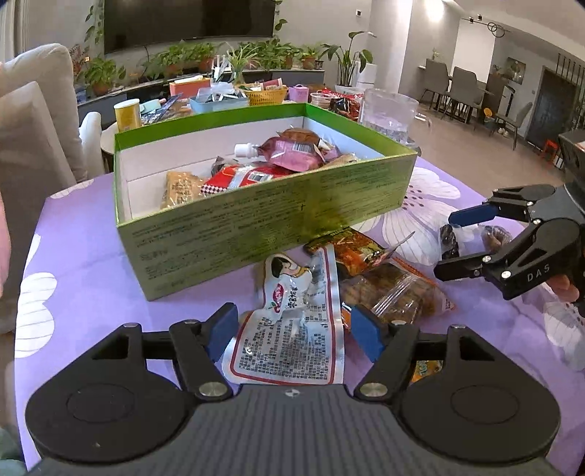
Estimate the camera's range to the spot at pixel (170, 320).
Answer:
roughly 0.17 metres
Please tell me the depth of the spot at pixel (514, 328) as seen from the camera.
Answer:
roughly 0.17 metres
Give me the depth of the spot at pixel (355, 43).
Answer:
roughly 2.63 metres
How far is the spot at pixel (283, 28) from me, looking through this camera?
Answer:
roughly 2.13 metres
